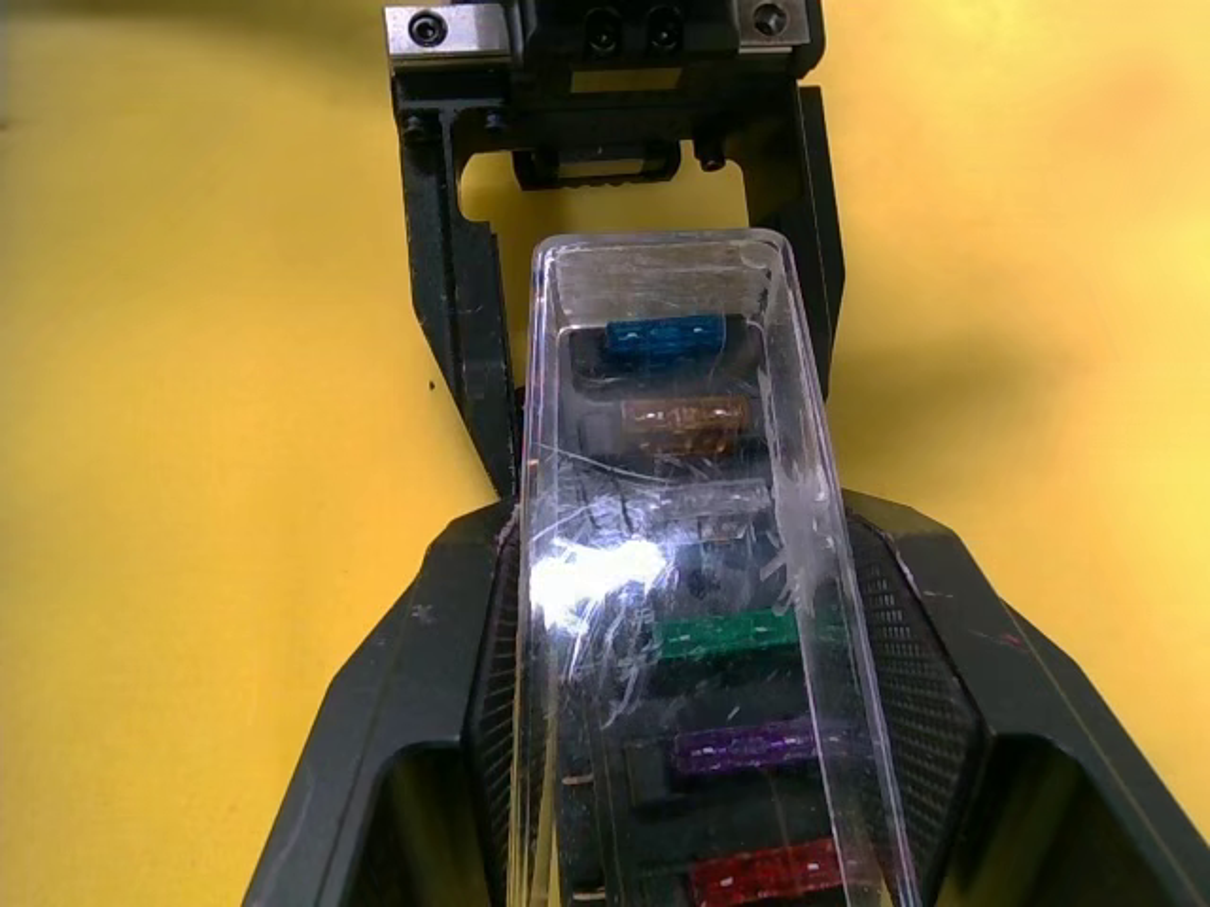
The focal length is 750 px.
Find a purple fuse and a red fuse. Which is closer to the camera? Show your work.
Purple fuse: at (776, 745), depth ≈ 8.0 cm
Red fuse: at (691, 426), depth ≈ 10.2 cm
Comparison: 8.0 < 10.2
Closer to the camera: purple fuse
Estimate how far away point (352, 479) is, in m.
0.13
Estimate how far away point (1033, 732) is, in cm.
5.8
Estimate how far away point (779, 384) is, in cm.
10.5
